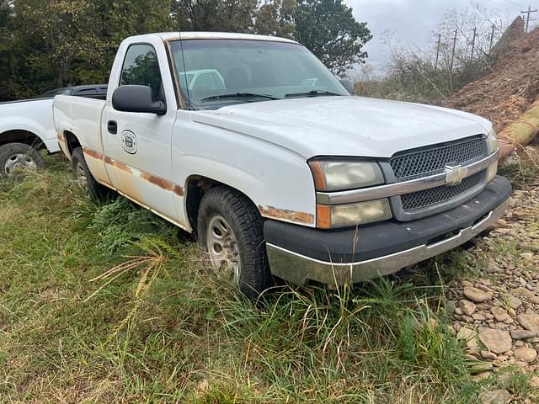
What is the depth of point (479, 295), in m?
2.838
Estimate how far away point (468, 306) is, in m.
2.764
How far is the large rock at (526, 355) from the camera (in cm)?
239.6
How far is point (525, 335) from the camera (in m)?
2.531
